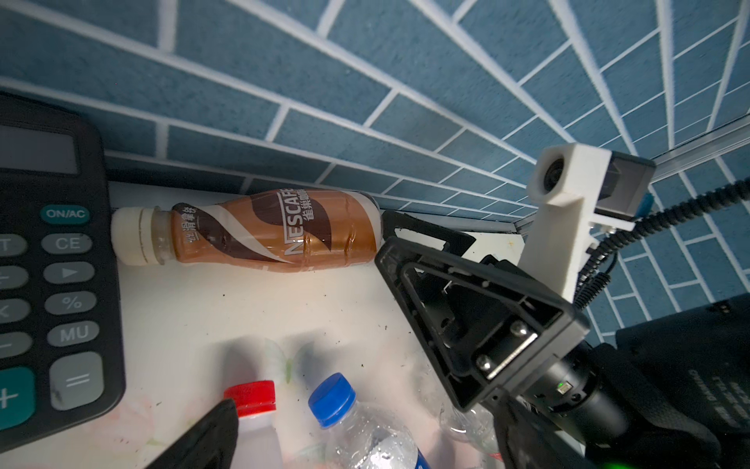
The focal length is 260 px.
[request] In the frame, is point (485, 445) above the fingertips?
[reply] No.
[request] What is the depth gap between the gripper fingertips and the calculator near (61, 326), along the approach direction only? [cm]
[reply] 3.9cm or so.
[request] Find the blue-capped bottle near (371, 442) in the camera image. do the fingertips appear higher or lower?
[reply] The fingertips are higher in the camera image.
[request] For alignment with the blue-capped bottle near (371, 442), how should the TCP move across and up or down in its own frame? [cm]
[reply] The alignment correction needed for the blue-capped bottle near (371, 442) in the gripper frame is 0.6cm right and 9.8cm down.
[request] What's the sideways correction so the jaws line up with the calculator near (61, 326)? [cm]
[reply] 14.5cm left to line up with the calculator near (61, 326).
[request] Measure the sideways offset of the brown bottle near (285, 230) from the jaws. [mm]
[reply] 50mm left, roughly.
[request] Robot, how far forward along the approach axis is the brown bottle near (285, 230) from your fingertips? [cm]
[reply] 9.8cm along the approach axis.
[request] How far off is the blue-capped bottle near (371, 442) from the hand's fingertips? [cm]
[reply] Close to 10.9cm.
